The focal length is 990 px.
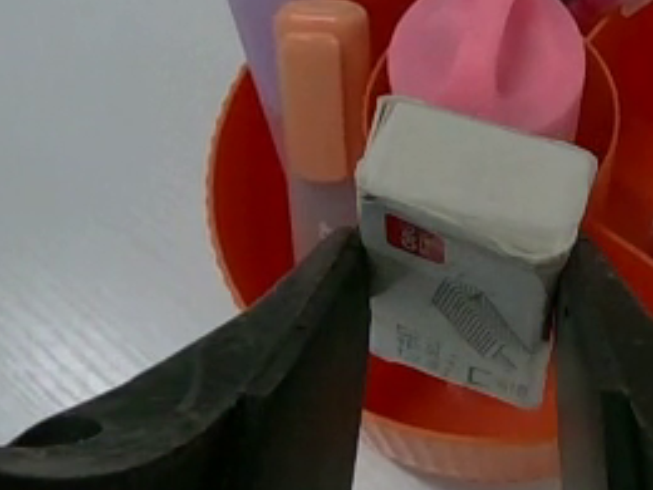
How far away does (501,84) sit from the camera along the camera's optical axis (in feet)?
0.627

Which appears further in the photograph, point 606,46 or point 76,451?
point 606,46

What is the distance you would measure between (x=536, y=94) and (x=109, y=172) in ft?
0.726

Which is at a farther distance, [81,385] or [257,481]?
[81,385]

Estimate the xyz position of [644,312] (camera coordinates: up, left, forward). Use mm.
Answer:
(-8, -35, 107)

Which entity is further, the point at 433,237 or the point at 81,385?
the point at 81,385

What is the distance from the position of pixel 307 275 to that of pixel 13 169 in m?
0.287

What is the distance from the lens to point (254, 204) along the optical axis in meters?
0.278

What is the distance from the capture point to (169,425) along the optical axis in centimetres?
8.2

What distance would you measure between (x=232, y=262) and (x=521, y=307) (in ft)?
0.439

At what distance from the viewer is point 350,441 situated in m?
0.105

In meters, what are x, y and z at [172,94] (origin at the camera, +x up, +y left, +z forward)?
(0.058, 0.058, 0.388)

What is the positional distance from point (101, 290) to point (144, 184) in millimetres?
41

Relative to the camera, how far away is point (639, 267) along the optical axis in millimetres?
237

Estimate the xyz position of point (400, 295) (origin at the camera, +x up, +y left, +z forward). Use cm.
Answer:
(-0.7, -1.1, 15.0)

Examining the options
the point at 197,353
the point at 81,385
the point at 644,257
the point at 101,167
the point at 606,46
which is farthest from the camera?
the point at 101,167

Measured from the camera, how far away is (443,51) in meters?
0.195

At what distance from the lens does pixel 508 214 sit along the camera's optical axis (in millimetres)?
126

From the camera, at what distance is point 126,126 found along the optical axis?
1.265 ft

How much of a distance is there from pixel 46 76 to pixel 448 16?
0.242 metres

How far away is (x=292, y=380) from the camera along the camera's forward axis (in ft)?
0.311

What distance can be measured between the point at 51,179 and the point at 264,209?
13.2 cm

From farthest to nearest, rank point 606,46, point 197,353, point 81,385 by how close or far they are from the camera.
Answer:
point 81,385
point 606,46
point 197,353
